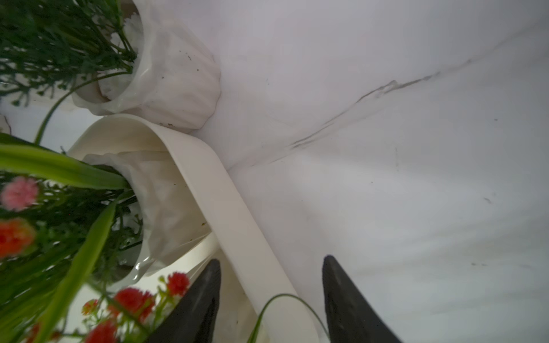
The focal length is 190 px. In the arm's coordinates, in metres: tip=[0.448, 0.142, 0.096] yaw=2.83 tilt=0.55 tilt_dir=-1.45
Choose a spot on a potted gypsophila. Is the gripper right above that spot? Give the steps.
Potted gypsophila: at (166, 73)
Going straight down, the gripper lands at: (291, 227)
Offset right in the image ≈ -0.077 m
Offset up in the image ≈ 0.109 m
Image right, in the arm's axes = (cos(yaw), sin(yaw)) = (cos(2.83), sin(2.83)) = (-0.952, 0.307)
Image up, in the arm's axes = (-sin(yaw), cos(yaw)) = (-0.307, -0.952)
Move = offset right × image right + offset up × image up = -0.077 × (-0.952, 0.307) + 0.109 × (-0.307, -0.952) = (0.040, -0.127) m
New position = tip + move = (0.448, 0.142) + (0.040, -0.127) = (0.488, 0.015) m
Distance to move = √(0.040² + (-0.127)²) = 0.133 m
Lined up (within 0.02 m)? 0.133 ≥ 0.02, so no
